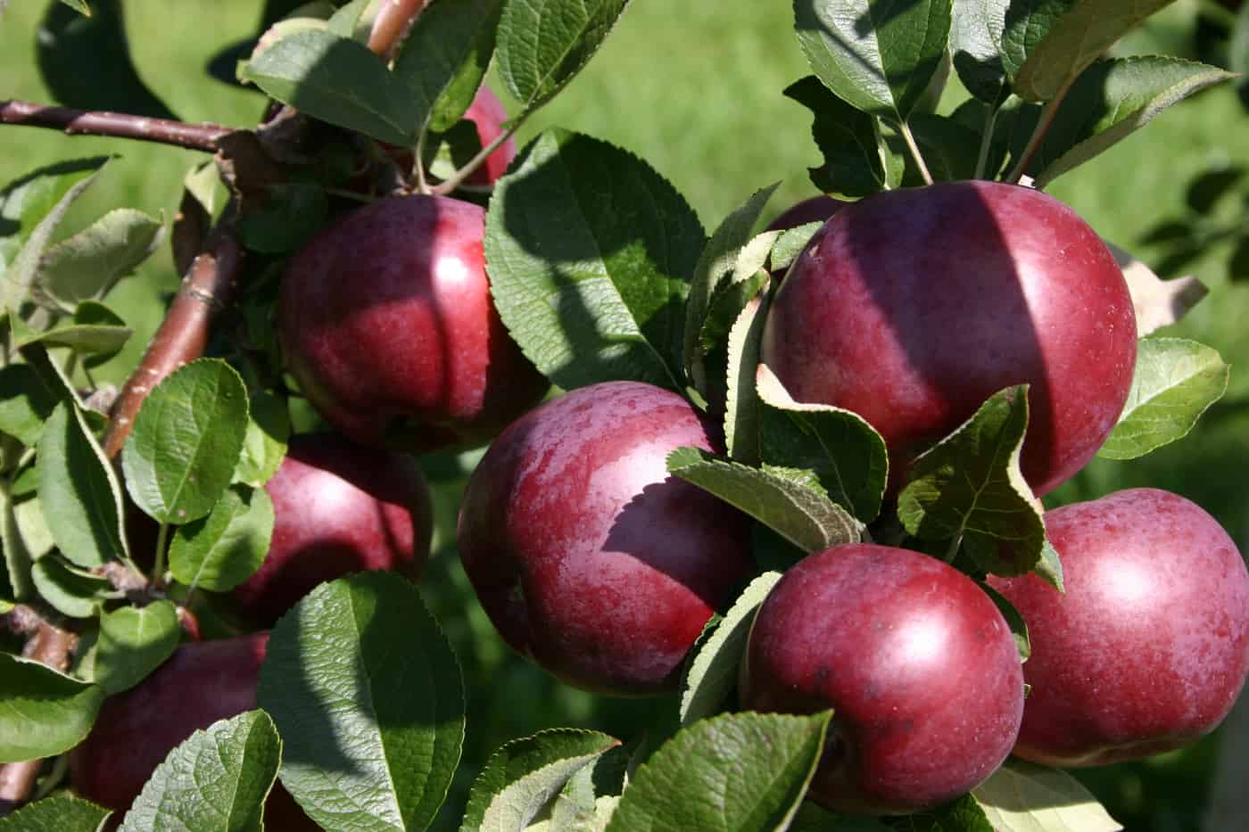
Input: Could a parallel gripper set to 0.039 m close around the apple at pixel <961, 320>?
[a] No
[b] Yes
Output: a
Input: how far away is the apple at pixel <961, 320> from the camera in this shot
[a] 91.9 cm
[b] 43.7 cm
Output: b
